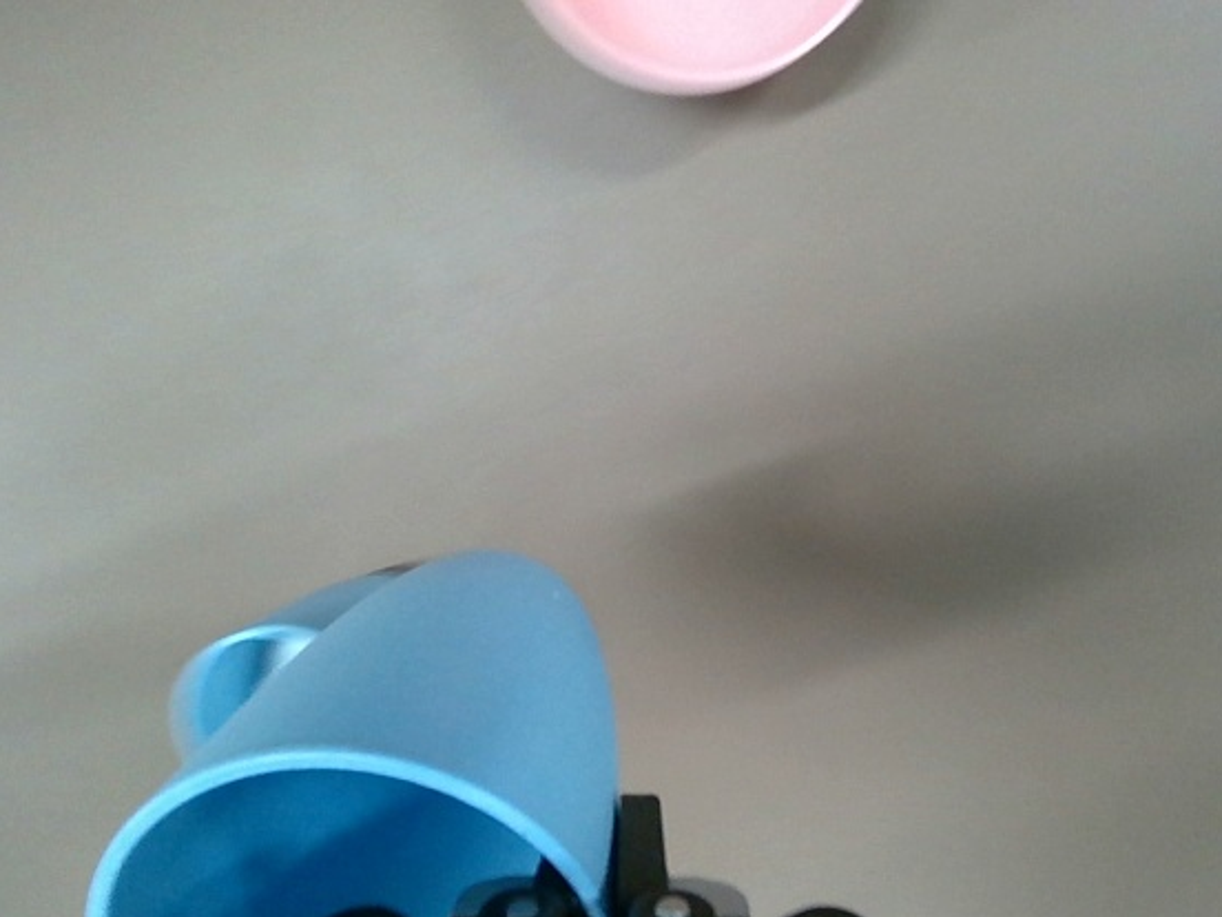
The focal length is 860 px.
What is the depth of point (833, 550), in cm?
38.9
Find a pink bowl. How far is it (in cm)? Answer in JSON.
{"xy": [660, 45], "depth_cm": 31.3}
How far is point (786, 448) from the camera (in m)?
0.378
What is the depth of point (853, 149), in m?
0.344
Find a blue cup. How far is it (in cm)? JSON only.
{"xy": [395, 743], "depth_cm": 11.4}
